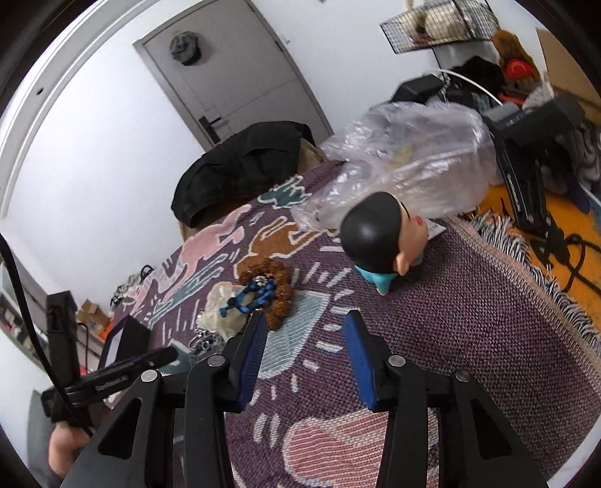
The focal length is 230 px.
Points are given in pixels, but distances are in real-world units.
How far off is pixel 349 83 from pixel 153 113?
4.353ft

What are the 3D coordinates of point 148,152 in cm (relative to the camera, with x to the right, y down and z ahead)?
(-114.0, -78.0, 128.8)

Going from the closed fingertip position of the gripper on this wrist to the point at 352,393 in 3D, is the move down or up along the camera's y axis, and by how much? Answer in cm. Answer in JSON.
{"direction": "down", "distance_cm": 6.4}

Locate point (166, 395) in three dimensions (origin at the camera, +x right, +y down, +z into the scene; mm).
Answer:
(-49, 49, 61)

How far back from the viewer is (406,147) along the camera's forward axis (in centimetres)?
22.7

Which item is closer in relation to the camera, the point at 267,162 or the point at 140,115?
the point at 267,162

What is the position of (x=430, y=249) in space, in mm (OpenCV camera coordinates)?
(125, -9, 205)

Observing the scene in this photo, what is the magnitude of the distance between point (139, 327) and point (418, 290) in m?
0.46

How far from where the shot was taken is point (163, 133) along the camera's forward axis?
125.4 cm

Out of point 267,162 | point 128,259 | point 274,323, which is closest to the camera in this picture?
point 274,323

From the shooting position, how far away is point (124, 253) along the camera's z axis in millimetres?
1606

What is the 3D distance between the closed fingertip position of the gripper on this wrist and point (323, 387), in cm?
7.6

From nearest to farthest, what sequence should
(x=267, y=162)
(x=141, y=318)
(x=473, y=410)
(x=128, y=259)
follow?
(x=473, y=410), (x=141, y=318), (x=267, y=162), (x=128, y=259)

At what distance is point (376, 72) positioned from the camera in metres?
0.67

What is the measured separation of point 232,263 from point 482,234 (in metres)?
0.36

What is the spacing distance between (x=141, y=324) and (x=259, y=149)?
0.55 m

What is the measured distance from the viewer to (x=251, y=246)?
1.275 feet

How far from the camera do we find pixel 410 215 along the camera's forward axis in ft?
0.51

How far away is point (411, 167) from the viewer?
16.9cm

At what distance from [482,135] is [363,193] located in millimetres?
123

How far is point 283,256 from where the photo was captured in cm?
32.4

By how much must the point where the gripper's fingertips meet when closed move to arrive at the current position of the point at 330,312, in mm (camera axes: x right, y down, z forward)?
(24, 16, 90)

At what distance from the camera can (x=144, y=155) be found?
4.219ft

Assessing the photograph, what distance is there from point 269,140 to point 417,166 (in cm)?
56.4

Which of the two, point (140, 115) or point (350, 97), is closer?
point (350, 97)

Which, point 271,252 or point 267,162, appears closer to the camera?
point 271,252

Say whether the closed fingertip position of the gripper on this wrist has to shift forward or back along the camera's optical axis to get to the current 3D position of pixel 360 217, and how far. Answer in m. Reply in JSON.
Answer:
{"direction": "forward", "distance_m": 0.035}
